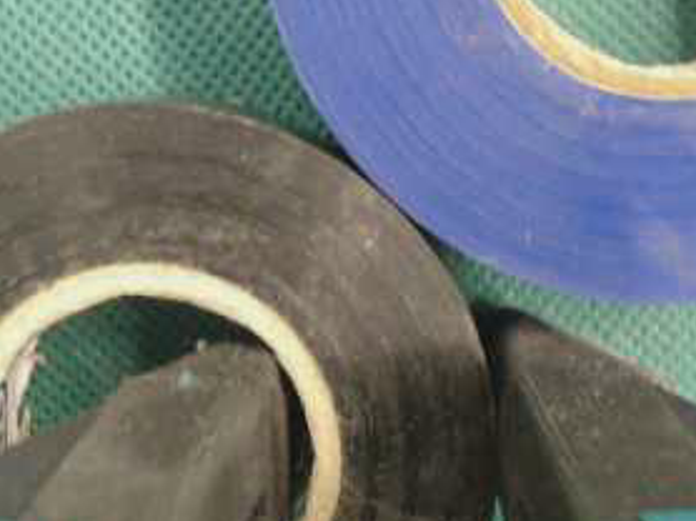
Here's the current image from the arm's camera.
distance between the spot at (x=296, y=271) and the spot at (x=161, y=264) (cm): 1.1
the spot at (x=456, y=156) camera range (cm): 14.3
viewer distance to the spot at (x=617, y=36) (cm): 15.7
the spot at (x=459, y=101) depth (from camera) (cm): 14.3
